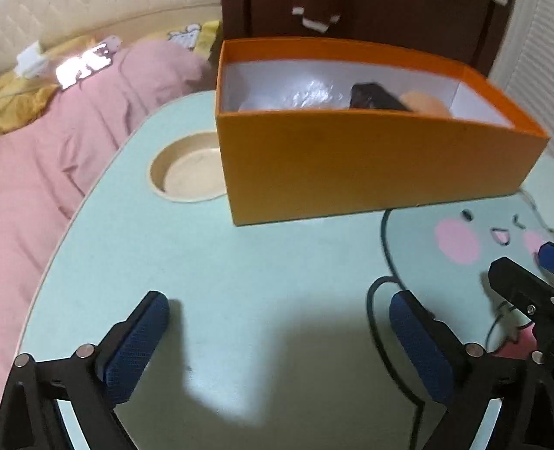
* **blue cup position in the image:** Blue cup not visible
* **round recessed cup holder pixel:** 189,169
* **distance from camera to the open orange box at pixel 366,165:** 4.5 in
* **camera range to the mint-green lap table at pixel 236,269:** 5.0 in
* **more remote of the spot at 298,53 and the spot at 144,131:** The spot at 144,131
